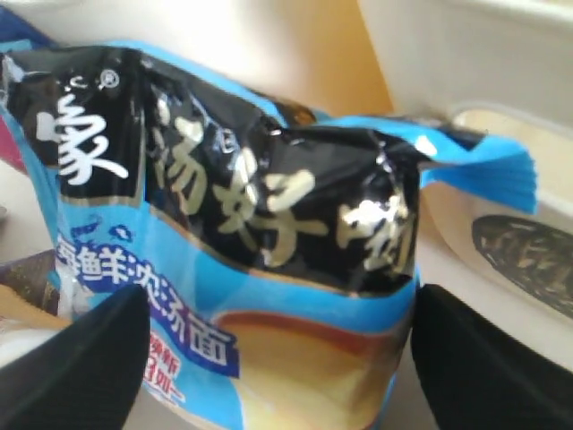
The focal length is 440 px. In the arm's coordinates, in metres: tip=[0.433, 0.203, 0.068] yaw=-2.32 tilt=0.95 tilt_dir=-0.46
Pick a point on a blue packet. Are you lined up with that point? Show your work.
Blue packet: pixel (251, 233)
Going straight down, the gripper lands at: (282, 313)
Gap right in the picture ≈ 0.005 m (measured in the arm's xy plane; from this camera angle, the point appears left of the landing spot)
Gap up in the picture ≈ 0.009 m
Picture right, in the arm's axes = (cos(yaw), sin(yaw)) = (cos(-2.32), sin(-2.32)) = (-0.681, -0.732)
Picture up, in the arm's axes = (-sin(yaw), cos(yaw)) = (0.732, -0.681)
Move = gap right * picture right + gap up * picture up = 0.005 * (-0.681, -0.732) + 0.009 * (0.732, -0.681) = (0.003, -0.010) m
New position = tip + move = (0.433, 0.203) + (0.003, -0.010) = (0.436, 0.193) m
Distance to move = sqrt(0.003^2 + (-0.010)^2) = 0.010 m
Lined up (within 0.02 m)? 0.010 < 0.02, so yes
